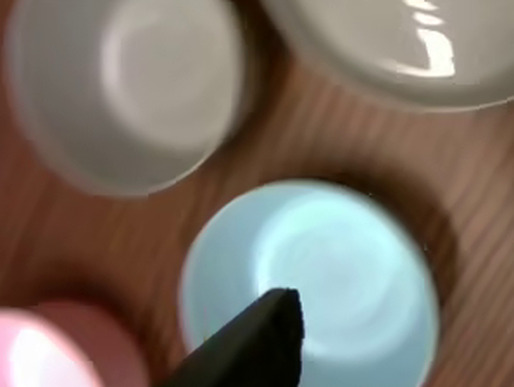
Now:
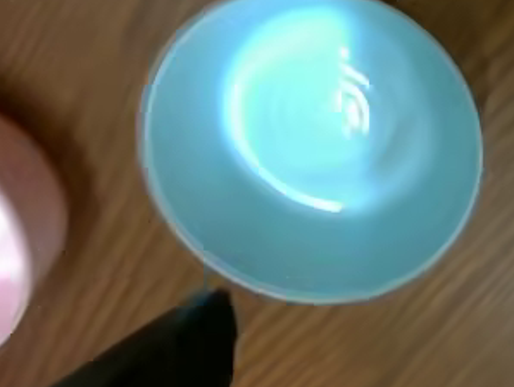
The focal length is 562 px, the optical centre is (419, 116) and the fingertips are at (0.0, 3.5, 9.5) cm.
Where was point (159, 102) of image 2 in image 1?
[197, 270]
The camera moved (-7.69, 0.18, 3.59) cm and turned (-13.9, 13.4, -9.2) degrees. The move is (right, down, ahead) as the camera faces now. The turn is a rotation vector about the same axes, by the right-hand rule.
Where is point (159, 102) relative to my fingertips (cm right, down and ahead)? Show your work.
Same point in image 1: (197, 270)
Lens distortion: small
With the camera's turn undone = (197, 270) rotated by (13.9, -13.4, 9.2) degrees = (22, 89)
Disparity in x = 22 - 159 = -137 px
Pixels from centre = 22 - 419 = -397 px
Depth = (focal length * move right - pixels from centre * move ahead) / disparity = (562 * (-7.69) - (-397) * 3.59) / (-137) = (-4321.78 - (-1425.23)) / (-137) = -2896.55 / (-137) = 21.1 cm
Right of the camera = (x - centre x) * depth / focal length = (159 - 419) * 21.1 / 562 = -9.8 cm
Down from the camera = (y - centre y) * depth / focal length = (102 - 116) * 21.1 / 562 = -0.5 cm
From the fingertips = (right, down, depth) - fingertips = (-9.8, -0.5, 21.1) - (0.0, 3.5, 9.5) = (-9.8, -4.0, 11.6) cm
If I closed now, would that point be between the fingertips? no
